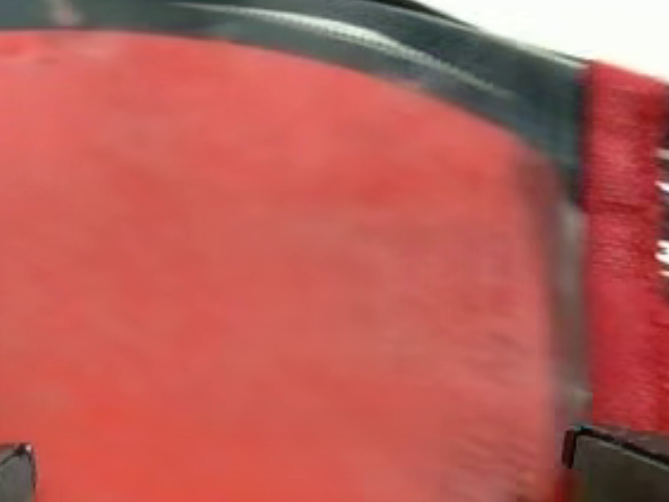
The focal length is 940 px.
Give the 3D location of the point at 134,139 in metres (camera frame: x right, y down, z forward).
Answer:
(-0.031, -0.017, 0.148)

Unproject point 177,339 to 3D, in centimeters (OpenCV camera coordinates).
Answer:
(-2.1, 1.2, 12.6)

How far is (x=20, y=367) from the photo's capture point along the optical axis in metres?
0.121

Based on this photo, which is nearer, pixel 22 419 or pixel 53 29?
pixel 22 419

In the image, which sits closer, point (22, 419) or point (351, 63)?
point (22, 419)

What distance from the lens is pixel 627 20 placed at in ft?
0.698

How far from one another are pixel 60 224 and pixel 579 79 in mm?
81

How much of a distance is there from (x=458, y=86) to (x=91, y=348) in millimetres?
72

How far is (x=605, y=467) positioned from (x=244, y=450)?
0.140ft

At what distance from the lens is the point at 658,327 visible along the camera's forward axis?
12.5 centimetres

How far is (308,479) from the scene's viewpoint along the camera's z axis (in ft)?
0.376

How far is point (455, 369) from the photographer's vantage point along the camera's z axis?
12.6 centimetres

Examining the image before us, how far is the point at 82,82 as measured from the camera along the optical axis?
0.507 feet

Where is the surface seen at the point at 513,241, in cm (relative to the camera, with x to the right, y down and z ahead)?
(2.5, -0.1, 13.9)

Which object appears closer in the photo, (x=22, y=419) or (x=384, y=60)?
(x=22, y=419)

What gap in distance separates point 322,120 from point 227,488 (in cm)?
6.4

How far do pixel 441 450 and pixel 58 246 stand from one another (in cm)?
6.2

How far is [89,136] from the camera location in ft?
0.485

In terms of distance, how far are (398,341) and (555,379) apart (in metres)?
0.021

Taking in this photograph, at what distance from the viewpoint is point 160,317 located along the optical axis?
0.128m

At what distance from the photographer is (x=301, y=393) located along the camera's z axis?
122mm
